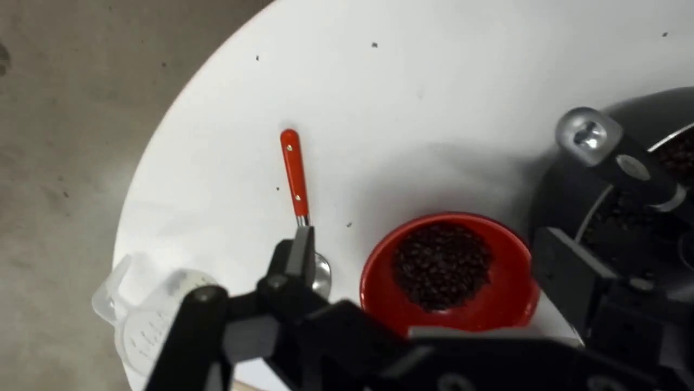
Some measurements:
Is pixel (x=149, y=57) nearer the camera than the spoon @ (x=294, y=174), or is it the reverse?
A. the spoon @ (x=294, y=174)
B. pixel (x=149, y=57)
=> A. the spoon @ (x=294, y=174)
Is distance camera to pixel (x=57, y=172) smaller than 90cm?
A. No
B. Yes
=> A. No
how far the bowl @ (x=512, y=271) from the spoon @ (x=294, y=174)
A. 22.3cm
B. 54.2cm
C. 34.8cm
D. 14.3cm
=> A. 22.3cm
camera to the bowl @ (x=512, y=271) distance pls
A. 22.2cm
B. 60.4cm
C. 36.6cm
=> C. 36.6cm
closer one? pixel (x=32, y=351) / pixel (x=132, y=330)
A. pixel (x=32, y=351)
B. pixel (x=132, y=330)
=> B. pixel (x=132, y=330)
